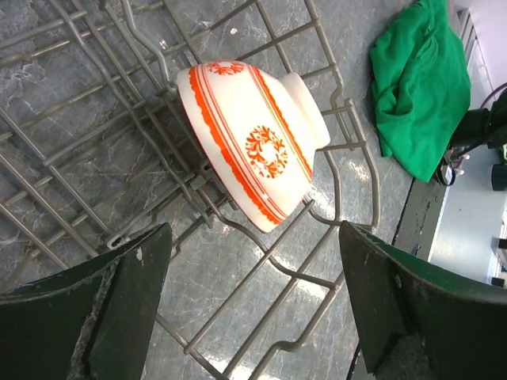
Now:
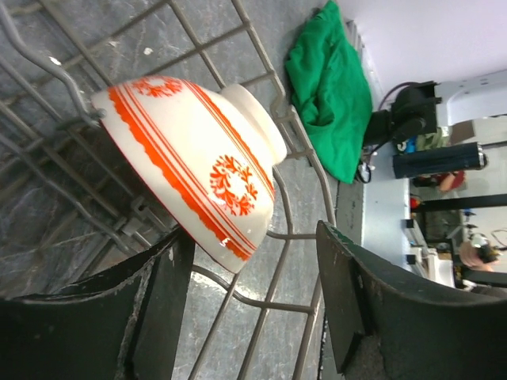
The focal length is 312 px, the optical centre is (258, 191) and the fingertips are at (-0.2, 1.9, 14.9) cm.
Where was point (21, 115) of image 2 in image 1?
[135, 82]
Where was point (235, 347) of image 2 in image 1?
[272, 301]
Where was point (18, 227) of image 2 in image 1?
[118, 155]
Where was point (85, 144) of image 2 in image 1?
[175, 111]
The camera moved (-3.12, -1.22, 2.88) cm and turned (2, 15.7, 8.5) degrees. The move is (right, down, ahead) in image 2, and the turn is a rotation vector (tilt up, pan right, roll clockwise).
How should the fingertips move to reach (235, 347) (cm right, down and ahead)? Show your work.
Match in image 1: (272, 301)
Lens distortion: small
With the camera's turn undone = (272, 301) rotated by (-2, -15.7, -8.5) degrees = (203, 319)
Disparity in x = 203 − 235 = -32 px
Pixels from centre = 203 − 258 = -55 px
Depth = (focal length × move right − pixels from centre × move ahead) / disparity = (312 × (-3.12) − (-55) × 2.88) / (-32) = (-973.44 − (-158.4)) / (-32) = -815.04 / (-32) = 25.5 cm
Right of the camera ≈ -1.8 cm
Down from the camera ≈ 12.9 cm
From the fingertips = (right, down, depth) − fingertips = (-1.8, 12.9, 25.5) − (-0.2, 1.9, 14.9) = (-1.6, 11.0, 10.6) cm
Between the fingers? no
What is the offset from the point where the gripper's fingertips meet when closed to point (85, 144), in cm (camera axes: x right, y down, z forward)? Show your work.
Match in image 1: (175, 111)
Lens distortion: small
With the camera's turn undone = (175, 111) rotated by (-2, -15.7, -8.5) degrees = (63, 135)
Disparity in x = 63 − 85 = -22 px
Pixels from centre = 63 − 258 = -195 px
Depth = (focal length × move right − pixels from centre × move ahead) / disparity = (312 × (-3.12) − (-195) × 2.88) / (-22) = (-973.44 − (-561.6)) / (-22) = -411.84 / (-22) = 18.7 cm
Right of the camera = (x − centre x) × depth / focal length = (85 − 258) × 18.7 / 312 = -10.4 cm
Down from the camera = (y − centre y) × depth / focal length = (144 − 191) × 18.7 / 312 = -2.8 cm
From the fingertips = (right, down, depth) − fingertips = (-10.4, -2.8, 18.7) − (-0.2, 1.9, 14.9) = (-10.2, -4.7, 3.8) cm
Between the fingers? no
